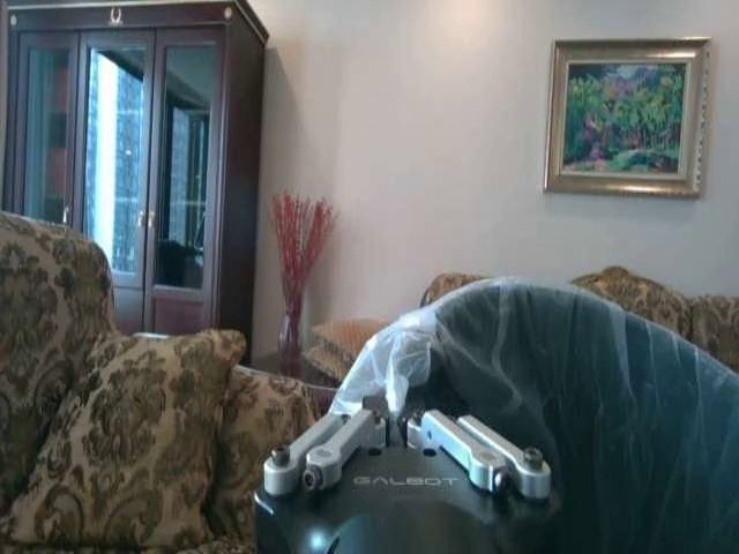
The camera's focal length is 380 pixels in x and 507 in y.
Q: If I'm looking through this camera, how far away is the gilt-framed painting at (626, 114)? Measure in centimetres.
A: Its depth is about 213.8 cm.
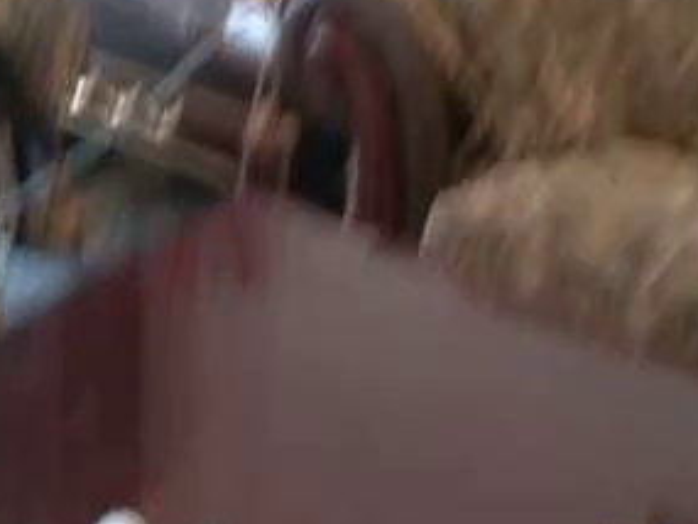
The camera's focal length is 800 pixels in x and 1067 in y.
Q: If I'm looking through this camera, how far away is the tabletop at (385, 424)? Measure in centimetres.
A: Its depth is about 60.3 cm.
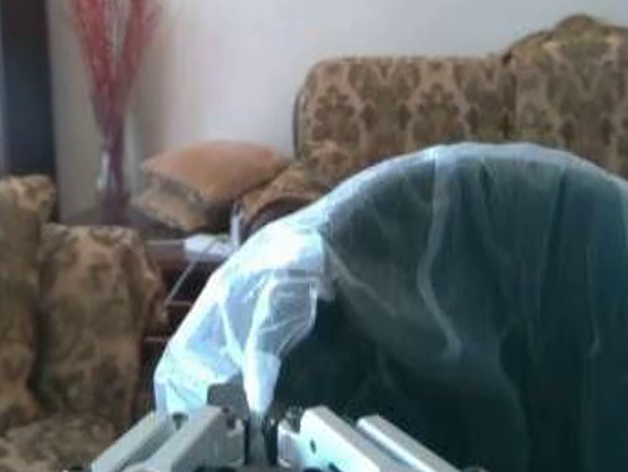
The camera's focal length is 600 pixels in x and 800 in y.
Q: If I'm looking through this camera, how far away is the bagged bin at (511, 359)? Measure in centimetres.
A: Its depth is about 26.4 cm.
